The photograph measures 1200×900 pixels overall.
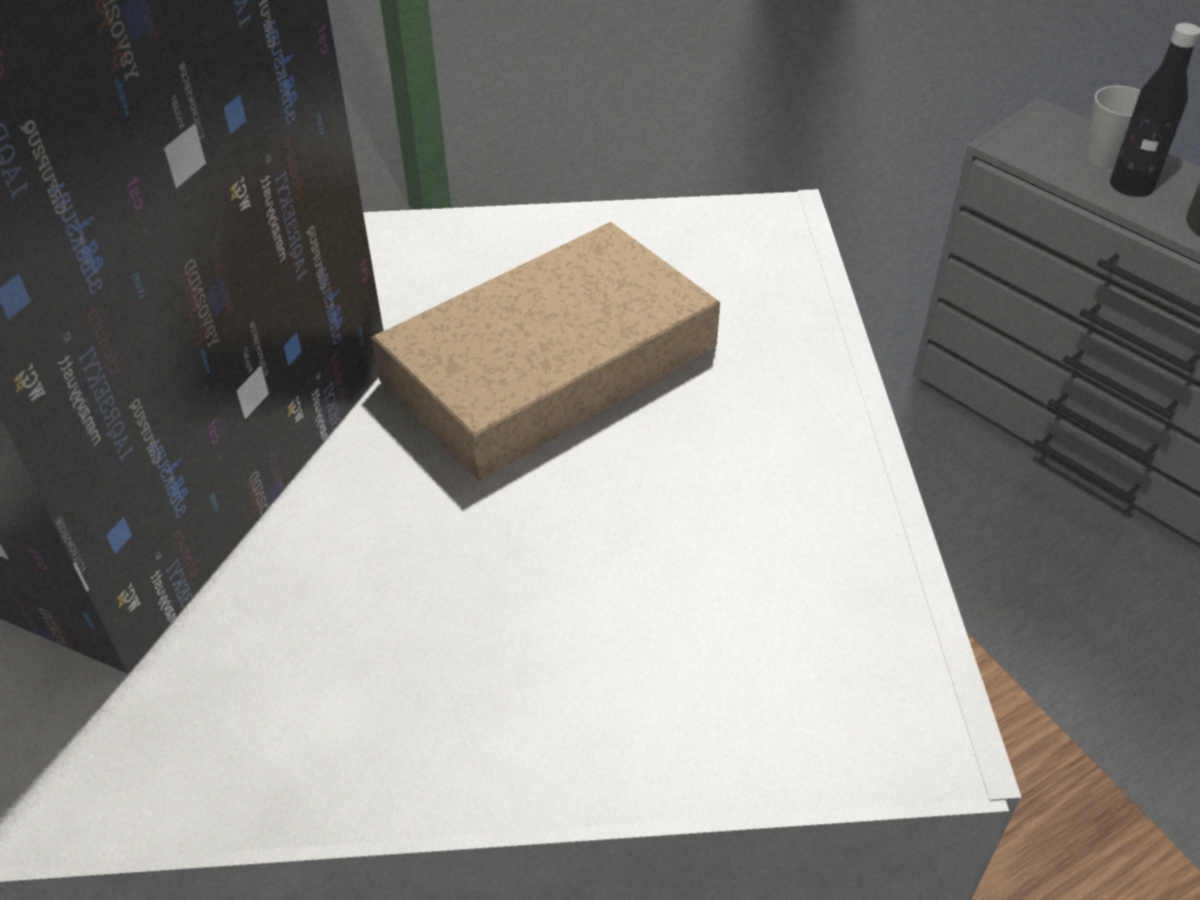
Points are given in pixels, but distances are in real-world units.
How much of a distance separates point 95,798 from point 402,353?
6.93 inches

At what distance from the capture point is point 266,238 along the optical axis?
14.74 inches

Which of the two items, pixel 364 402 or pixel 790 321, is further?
pixel 790 321

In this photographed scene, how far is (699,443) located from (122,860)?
0.226 m

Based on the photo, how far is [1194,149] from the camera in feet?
8.519

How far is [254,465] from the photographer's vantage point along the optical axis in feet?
1.331

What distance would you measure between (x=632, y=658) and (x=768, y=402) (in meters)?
0.123

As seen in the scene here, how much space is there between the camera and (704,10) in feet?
9.931

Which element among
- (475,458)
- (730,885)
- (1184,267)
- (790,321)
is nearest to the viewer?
(730,885)

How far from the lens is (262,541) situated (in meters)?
0.412

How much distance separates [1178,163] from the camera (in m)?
1.764

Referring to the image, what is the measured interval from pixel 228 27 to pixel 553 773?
22.2 centimetres

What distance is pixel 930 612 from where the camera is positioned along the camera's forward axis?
1.281 feet

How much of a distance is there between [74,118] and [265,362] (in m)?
0.116

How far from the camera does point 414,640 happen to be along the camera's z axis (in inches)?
15.13

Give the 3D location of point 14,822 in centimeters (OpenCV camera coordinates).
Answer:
(-16.1, 10.3, 34.3)

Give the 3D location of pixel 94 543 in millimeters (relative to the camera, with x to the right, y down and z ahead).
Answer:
(-139, 26, 343)

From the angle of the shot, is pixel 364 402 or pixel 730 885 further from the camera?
pixel 364 402

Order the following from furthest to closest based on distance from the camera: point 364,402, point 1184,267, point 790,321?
point 1184,267, point 790,321, point 364,402

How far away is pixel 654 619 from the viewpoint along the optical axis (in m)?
0.389

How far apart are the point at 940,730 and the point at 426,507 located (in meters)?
0.180

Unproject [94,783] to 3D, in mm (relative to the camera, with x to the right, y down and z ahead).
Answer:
(-143, 94, 351)

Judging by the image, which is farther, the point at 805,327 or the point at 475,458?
the point at 805,327
